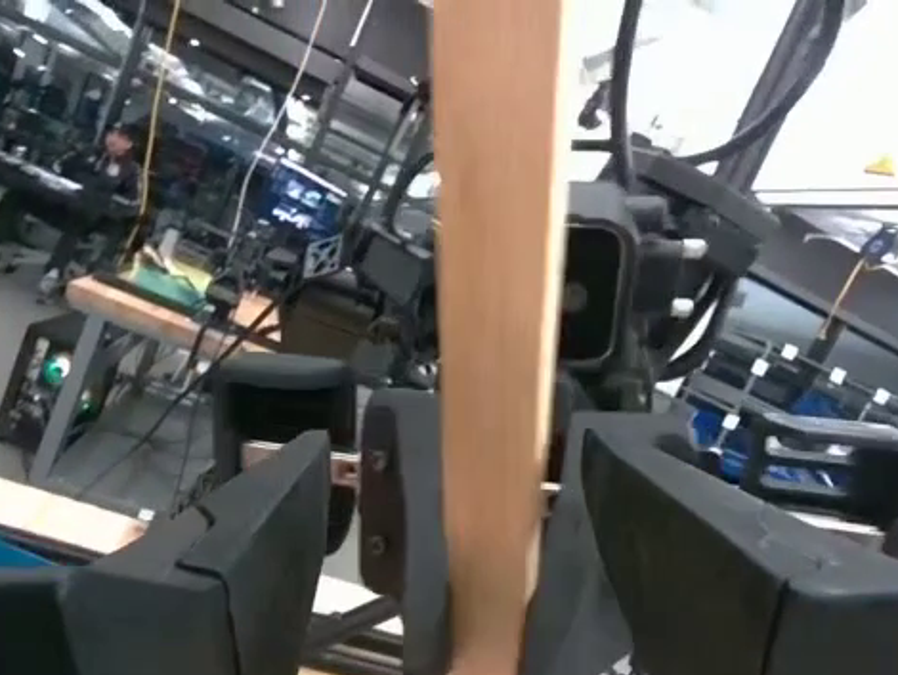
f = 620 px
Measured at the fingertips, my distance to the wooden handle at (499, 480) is 0.4 in.
